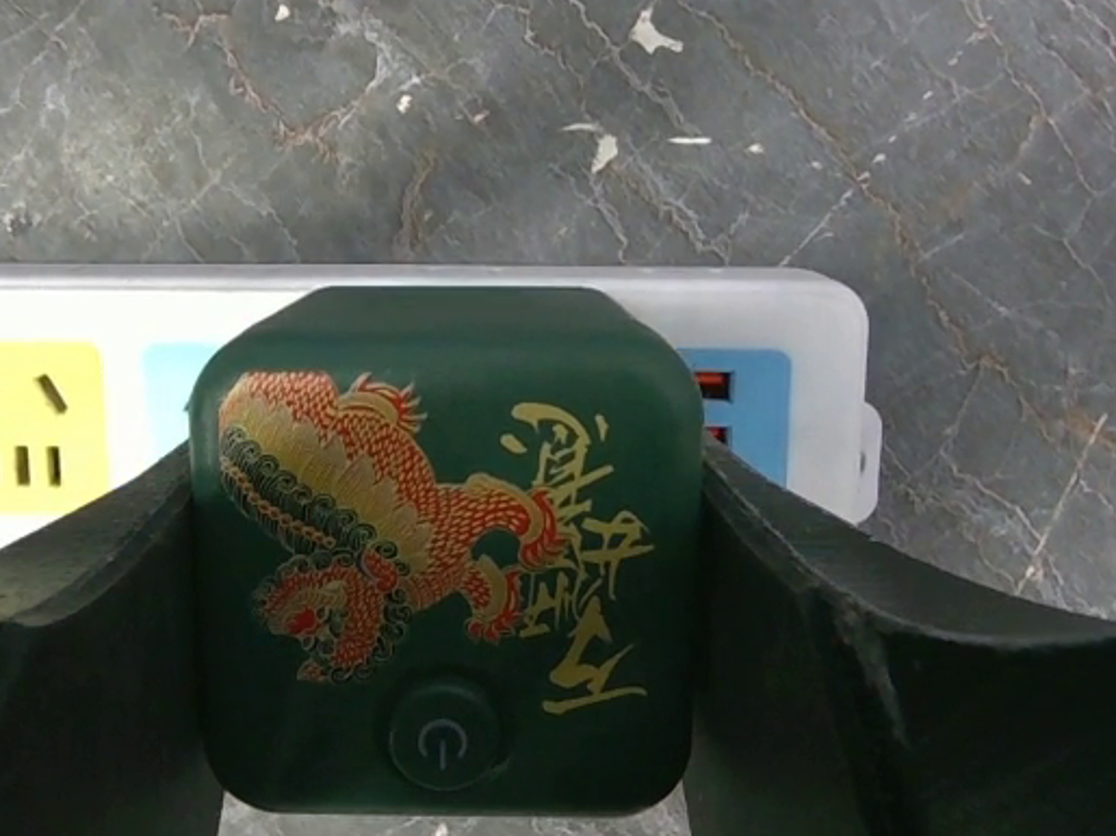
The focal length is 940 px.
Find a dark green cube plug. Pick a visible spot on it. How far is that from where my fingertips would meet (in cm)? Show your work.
Where the fingertips would meet: pixel (453, 425), depth ≈ 15.0 cm
Dark green cube plug: pixel (451, 429), depth ≈ 9.9 cm
Ahead = object depth − fingertip depth = 9.9 − 15.0 = -5.1 cm
Right of the fingertips ≈ 0.0 cm
Down from the fingertips ≈ -0.5 cm
Straight-line distance = √(ahead² + right² + down²) = √((-5.1)² + 0.0² + (-0.5)²) = 5.1 cm
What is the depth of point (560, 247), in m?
0.195
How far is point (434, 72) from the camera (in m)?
0.192
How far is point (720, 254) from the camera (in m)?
0.193
